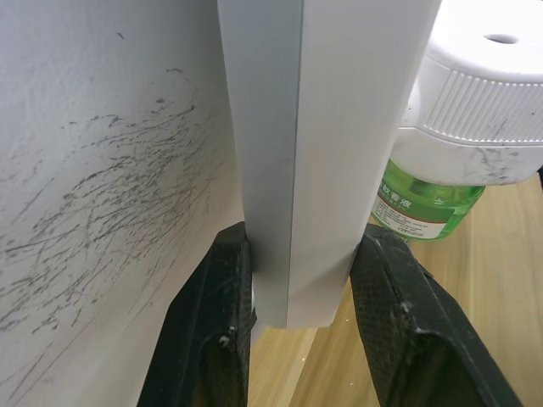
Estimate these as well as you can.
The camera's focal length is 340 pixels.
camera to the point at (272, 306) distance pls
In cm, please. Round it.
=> ~10 cm
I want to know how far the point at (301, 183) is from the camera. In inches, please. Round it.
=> ~3 in
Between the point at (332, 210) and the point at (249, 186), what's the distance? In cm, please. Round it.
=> ~2 cm
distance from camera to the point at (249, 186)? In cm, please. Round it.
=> ~7 cm
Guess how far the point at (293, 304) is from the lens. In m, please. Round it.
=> ~0.10 m
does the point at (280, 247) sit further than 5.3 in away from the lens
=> No
